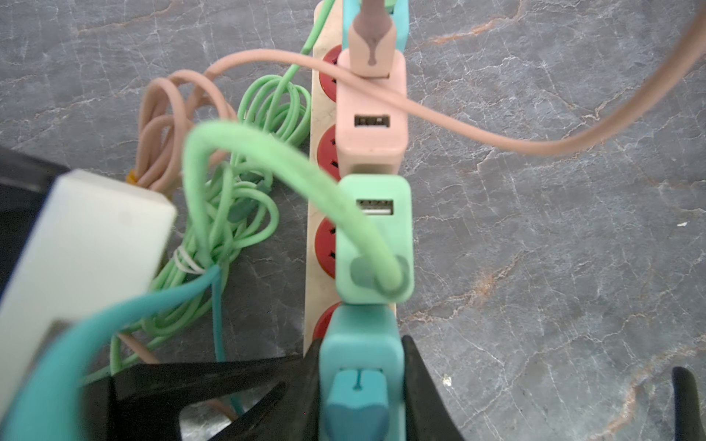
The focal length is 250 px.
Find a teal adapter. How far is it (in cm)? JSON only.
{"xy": [361, 352], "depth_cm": 7.1}
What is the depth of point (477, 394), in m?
0.15
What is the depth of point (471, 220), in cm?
16.7
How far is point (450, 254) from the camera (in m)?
0.16
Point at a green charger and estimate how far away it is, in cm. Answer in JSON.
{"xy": [381, 193], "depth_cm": 8.1}
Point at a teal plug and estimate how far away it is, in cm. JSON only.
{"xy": [356, 411], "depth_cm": 6.2}
